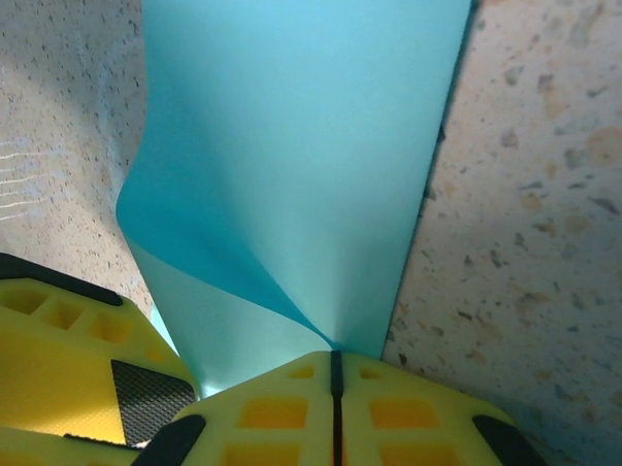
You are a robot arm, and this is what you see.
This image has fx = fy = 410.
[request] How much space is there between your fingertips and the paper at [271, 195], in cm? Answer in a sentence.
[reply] The straight-line distance between the gripper tips and the paper at [271, 195] is 4.4 centimeters.
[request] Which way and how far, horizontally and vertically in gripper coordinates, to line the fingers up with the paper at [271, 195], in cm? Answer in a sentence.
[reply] Aligning the claw with the paper at [271, 195] in gripper coordinates takes 1.5 centimeters to the left and 3.6 centimeters up.
